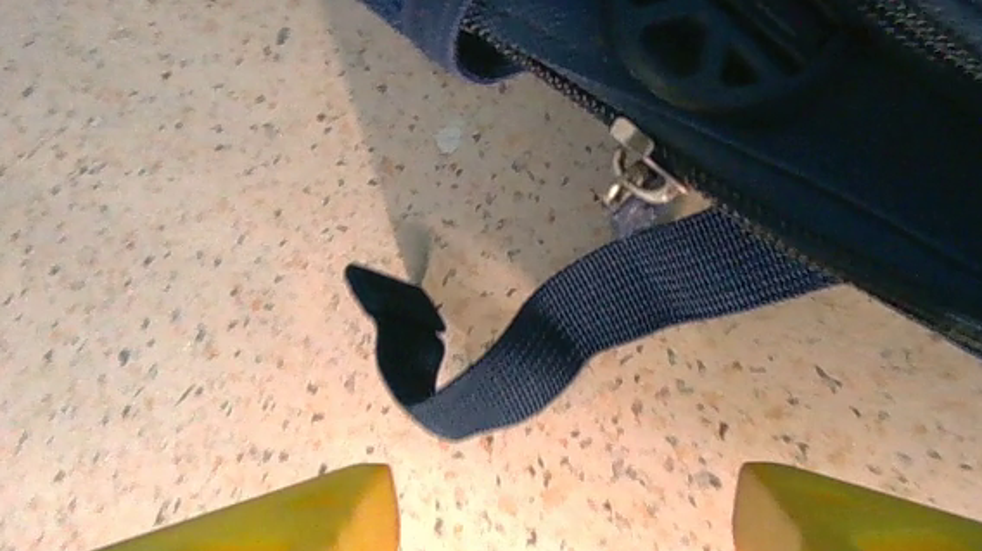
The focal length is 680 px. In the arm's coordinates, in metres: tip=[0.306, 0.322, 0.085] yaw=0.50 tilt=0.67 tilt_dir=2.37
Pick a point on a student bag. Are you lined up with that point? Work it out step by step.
Student bag: at (899, 50)
Going straight down, the gripper lands at: (631, 446)
Offset right in the image ≈ 0.046 m
Offset up in the image ≈ 0.058 m
Image right, in the arm's axes = (cos(yaw), sin(yaw)) = (cos(0.50), sin(0.50)) = (0.878, 0.479)
Image up, in the arm's axes = (-sin(yaw), cos(yaw)) = (-0.479, 0.878)
Move = offset right * image right + offset up * image up = 0.046 * (0.878, 0.479) + 0.058 * (-0.479, 0.878) = (0.013, 0.073) m
Goal = tip + move = (0.306, 0.322) + (0.013, 0.073) = (0.319, 0.395) m
Length of the move = sqrt(0.013^2 + 0.073^2) = 0.074 m
Lined up (within 0.02 m)? 0.074 >= 0.02, so no
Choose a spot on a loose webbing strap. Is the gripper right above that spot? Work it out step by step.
Loose webbing strap: at (571, 320)
Going straight down, the gripper lands at: (631, 446)
Offset right in the image ≈ -0.012 m
Offset up in the image ≈ 0.030 m
Image right, in the arm's axes = (cos(yaw), sin(yaw)) = (cos(0.50), sin(0.50)) = (0.878, 0.479)
Image up, in the arm's axes = (-sin(yaw), cos(yaw)) = (-0.479, 0.878)
Move = offset right * image right + offset up * image up = -0.012 * (0.878, 0.479) + 0.030 * (-0.479, 0.878) = (-0.025, 0.021) m
Goal = tip + move = (0.306, 0.322) + (-0.025, 0.021) = (0.281, 0.343) m
Length of the move = sqrt((-0.025)^2 + 0.021^2) = 0.033 m
Lined up (within 0.02 m)? 0.033 >= 0.02, so no
